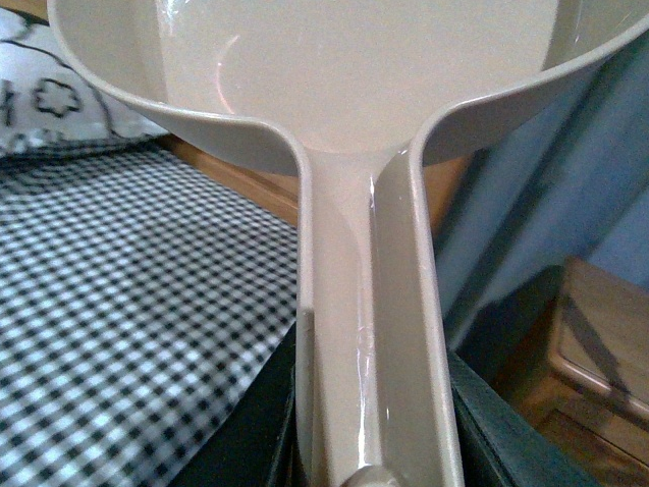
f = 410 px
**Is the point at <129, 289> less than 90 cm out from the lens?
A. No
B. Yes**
B.

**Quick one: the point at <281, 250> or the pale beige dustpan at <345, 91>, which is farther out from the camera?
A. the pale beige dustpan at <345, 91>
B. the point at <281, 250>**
B.

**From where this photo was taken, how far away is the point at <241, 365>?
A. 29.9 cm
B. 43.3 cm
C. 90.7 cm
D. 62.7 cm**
B.

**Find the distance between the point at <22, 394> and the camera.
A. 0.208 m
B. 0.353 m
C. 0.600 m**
B.

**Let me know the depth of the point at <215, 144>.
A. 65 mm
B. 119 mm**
B.

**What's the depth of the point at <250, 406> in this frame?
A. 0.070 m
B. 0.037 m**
A.

